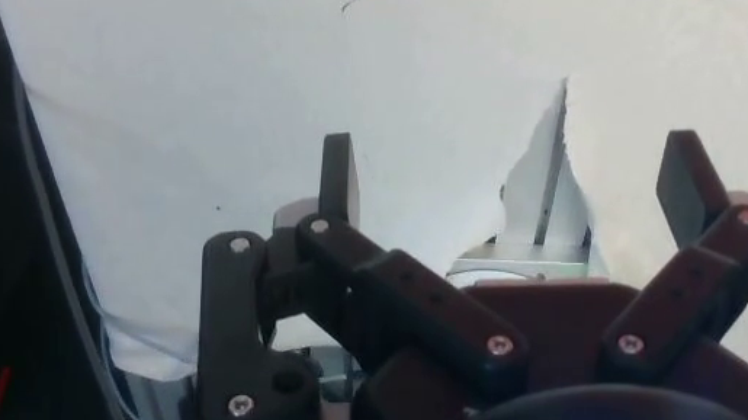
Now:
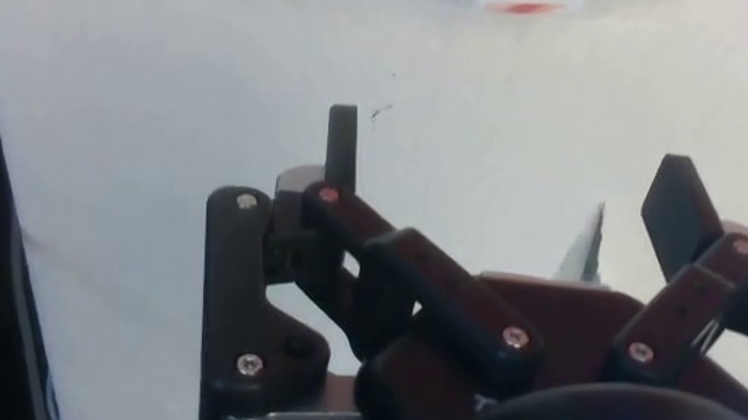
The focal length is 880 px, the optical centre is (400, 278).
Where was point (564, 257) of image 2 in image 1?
[533, 132]
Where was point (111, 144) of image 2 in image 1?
[110, 48]
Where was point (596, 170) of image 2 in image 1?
[555, 48]
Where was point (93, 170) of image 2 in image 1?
[98, 73]
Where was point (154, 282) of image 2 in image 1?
[164, 172]
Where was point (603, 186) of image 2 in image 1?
[564, 63]
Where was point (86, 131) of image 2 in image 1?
[87, 37]
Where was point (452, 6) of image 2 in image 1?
out of view
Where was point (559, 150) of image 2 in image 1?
[520, 31]
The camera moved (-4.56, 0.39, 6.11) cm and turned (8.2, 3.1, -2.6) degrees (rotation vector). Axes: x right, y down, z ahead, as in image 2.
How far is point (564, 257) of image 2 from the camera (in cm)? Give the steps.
Match in image 1: (533, 132)
Lens distortion: small
Corrected for the turn = (533, 132) rotated by (-8.2, -3.1, 2.6) degrees = (487, 265)
Disparity in x = 487 - 564 = -77 px
Pixels from centre = 487 - 400 = 87 px
Depth = (focal length × move right - pixels from centre × move ahead) / disparity = (880 × (-4.56) - 87 × 6.11) / (-77) = (-4012.8 - 531.57) / (-77) = -4544.37 / (-77) = 59.0 cm
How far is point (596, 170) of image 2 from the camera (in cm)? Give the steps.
Match in image 1: (555, 48)
Lens distortion: small
Corrected for the turn = (555, 48) rotated by (-8.2, -3.1, 2.6) degrees = (510, 186)
Disparity in x = 510 - 596 = -86 px
Pixels from centre = 510 - 400 = 110 px
Depth = (focal length × move right - pixels from centre × move ahead) / disparity = (880 × (-4.56) - 110 × 6.11) / (-86) = (-4012.8 - 672.1) / (-86) = -4684.9 / (-86) = 54.5 cm
